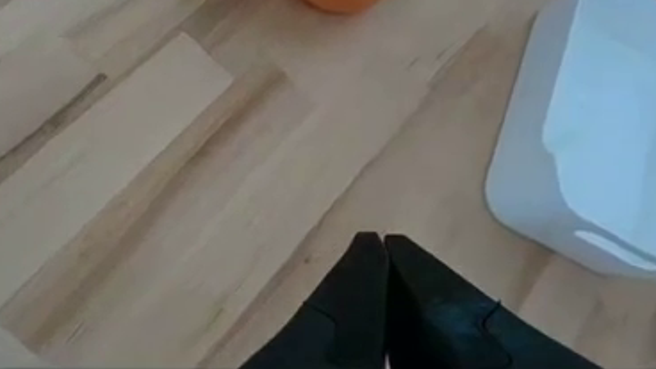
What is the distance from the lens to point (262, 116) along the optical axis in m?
0.34

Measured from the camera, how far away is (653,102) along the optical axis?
441 mm

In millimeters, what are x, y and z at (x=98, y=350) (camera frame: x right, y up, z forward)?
(-115, -83, 294)

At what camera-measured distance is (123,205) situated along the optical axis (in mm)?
308

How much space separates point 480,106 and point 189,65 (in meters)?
0.19

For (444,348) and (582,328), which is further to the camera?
(582,328)

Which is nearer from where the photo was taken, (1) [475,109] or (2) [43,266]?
(2) [43,266]

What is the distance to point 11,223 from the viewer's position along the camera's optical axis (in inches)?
11.39

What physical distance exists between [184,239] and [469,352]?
10.60 inches

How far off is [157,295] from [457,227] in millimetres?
187

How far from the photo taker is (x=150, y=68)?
32.3 centimetres

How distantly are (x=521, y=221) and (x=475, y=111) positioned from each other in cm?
8.1

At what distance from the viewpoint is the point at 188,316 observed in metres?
0.31

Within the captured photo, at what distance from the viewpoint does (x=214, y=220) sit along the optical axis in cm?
32.2

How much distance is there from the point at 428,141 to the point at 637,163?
0.575 feet

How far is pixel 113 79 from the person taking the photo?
0.32 meters

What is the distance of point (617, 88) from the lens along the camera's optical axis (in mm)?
431

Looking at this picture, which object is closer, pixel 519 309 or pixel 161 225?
pixel 161 225

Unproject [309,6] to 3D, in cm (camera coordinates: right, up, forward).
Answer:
(-1.2, 11.3, 36.1)

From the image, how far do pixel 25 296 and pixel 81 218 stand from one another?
4.5 cm

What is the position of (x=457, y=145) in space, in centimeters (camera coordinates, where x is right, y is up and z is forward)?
(8.6, 2.6, 38.1)

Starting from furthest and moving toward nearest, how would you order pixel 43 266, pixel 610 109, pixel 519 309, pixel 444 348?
pixel 610 109
pixel 519 309
pixel 43 266
pixel 444 348

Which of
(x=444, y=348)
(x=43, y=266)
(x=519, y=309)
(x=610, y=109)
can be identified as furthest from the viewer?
(x=610, y=109)
